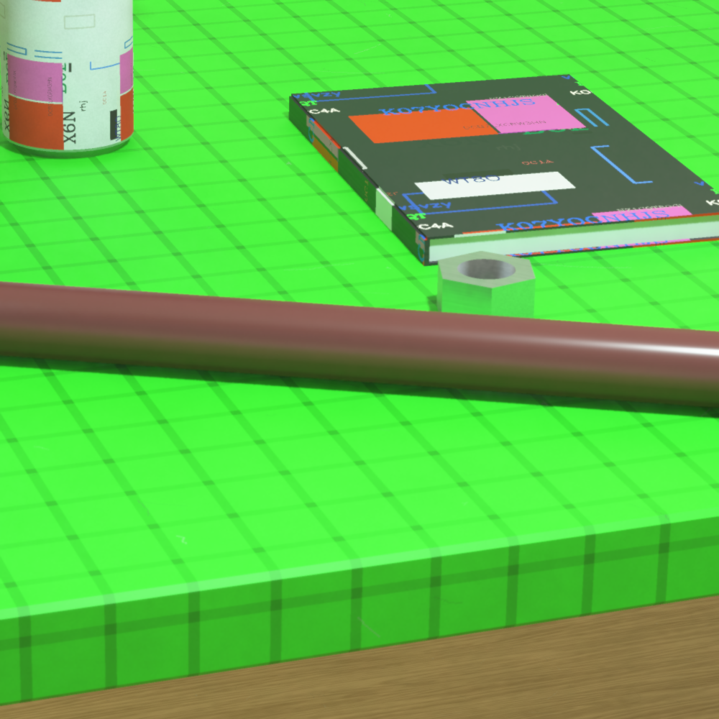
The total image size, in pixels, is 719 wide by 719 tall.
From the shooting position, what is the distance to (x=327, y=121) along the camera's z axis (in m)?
1.188

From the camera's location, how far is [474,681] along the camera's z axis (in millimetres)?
2582

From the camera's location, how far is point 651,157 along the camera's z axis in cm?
115.3

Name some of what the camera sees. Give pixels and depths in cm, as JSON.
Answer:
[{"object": "nut", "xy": [486, 285], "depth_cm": 100.1}]

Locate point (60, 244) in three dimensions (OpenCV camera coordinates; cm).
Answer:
(-11.0, -4.2, 108.0)

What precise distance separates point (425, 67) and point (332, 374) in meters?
0.374

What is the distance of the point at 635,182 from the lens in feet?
3.689

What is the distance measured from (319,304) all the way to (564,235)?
15.4cm

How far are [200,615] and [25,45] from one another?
391mm

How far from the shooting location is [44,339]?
0.961 m

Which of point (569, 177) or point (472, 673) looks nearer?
point (569, 177)

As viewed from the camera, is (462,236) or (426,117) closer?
(462,236)

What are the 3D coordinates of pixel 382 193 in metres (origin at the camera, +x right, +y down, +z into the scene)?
(0.009, -0.063, 1.109)

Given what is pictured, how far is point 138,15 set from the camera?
137.1 centimetres

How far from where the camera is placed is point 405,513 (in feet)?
2.857

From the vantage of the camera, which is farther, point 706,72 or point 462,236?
point 706,72

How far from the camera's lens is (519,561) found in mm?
859

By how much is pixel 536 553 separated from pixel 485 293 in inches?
6.37
